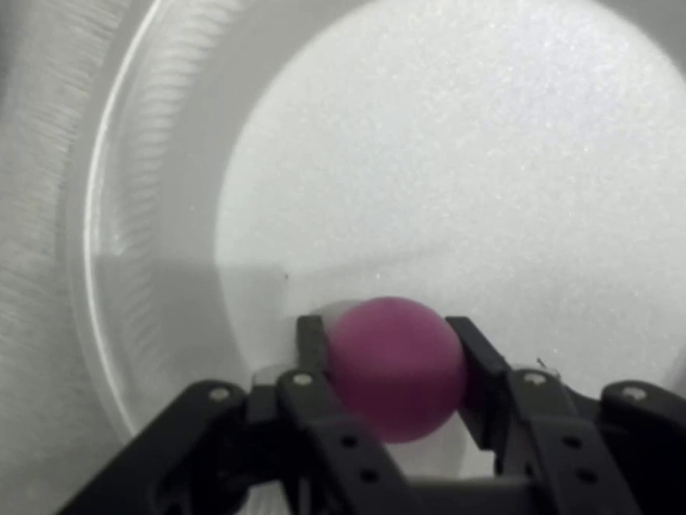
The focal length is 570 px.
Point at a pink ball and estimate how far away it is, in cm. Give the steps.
Pixel: (394, 378)
Edges: (384, 297), (406, 443)
Size in the image = √((406 − 384)² + (443 − 297)²) = 148 px
Real size ≈ 3.9 cm
Depth = focal length × real size / size in the image = 570 × 3.9 / 148 = 15.0 cm
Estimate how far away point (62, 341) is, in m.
0.184
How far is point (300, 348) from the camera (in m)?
0.147
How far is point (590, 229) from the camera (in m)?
0.178
